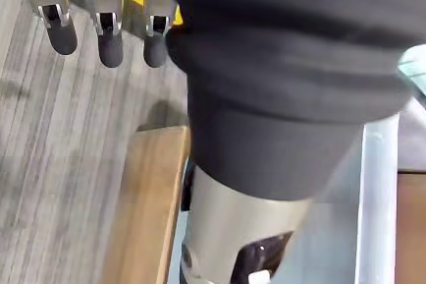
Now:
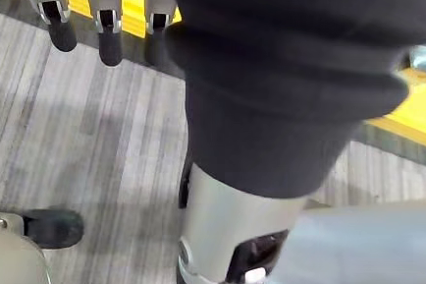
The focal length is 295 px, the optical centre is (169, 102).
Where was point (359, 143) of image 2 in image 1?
hidden
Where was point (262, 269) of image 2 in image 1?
on the gripper
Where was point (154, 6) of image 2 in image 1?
on the gripper
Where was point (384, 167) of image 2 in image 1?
hidden
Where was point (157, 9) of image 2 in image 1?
on the gripper
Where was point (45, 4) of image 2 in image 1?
on the gripper
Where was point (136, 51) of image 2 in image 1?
out of view
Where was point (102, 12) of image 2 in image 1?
on the gripper
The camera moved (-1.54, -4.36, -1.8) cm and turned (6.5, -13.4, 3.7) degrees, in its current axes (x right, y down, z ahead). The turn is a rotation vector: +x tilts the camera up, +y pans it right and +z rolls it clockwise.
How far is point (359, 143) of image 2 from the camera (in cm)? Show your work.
Same point in image 1: hidden, so can't triangulate
Depth ≈ 82.3 cm
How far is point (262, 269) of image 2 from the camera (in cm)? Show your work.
Same point in image 1: it moves with the camera, so can't triangulate
Depth ≈ 8.6 cm
